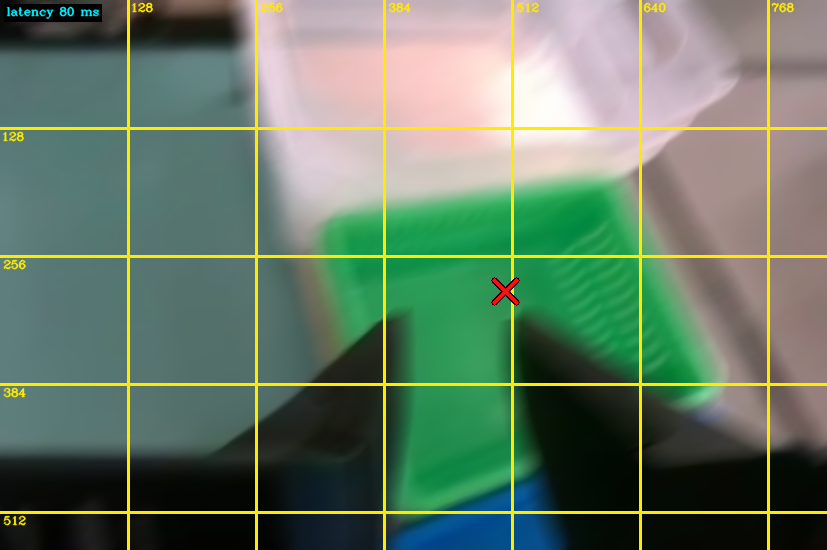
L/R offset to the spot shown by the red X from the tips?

3.4 centimeters right.

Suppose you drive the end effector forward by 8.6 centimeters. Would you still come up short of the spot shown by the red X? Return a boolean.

True

